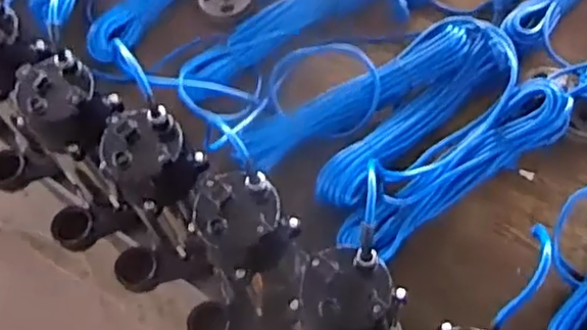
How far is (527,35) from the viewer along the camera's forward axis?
0.929 metres

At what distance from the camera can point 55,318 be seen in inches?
70.17

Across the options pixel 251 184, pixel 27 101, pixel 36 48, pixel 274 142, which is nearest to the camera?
pixel 251 184

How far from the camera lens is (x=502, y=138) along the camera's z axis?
836mm

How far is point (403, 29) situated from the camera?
100.0 cm

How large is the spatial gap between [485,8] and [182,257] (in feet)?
1.940

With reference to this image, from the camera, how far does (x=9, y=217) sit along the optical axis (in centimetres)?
181.3

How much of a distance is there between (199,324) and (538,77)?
570 mm

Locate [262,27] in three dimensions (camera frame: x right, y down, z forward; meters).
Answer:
(-0.045, -0.208, 1.009)

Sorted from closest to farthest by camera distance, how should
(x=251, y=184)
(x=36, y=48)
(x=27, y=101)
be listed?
(x=251, y=184)
(x=27, y=101)
(x=36, y=48)

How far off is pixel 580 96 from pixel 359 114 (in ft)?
0.969

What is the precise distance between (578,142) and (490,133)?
0.130 metres

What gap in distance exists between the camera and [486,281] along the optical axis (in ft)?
2.693

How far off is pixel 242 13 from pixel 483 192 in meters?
0.462

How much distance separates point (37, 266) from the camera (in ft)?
5.860

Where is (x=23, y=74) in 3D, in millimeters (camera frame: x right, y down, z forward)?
(-291, -98, 741)

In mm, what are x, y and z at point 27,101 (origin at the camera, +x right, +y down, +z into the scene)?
(-288, -68, 739)

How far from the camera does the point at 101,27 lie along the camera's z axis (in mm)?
1009

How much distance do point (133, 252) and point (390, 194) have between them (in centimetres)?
33.9

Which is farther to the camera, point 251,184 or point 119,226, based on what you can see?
point 119,226

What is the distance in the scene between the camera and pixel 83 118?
2.450ft

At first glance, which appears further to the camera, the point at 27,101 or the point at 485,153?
the point at 485,153

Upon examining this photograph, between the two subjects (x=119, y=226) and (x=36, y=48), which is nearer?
(x=36, y=48)
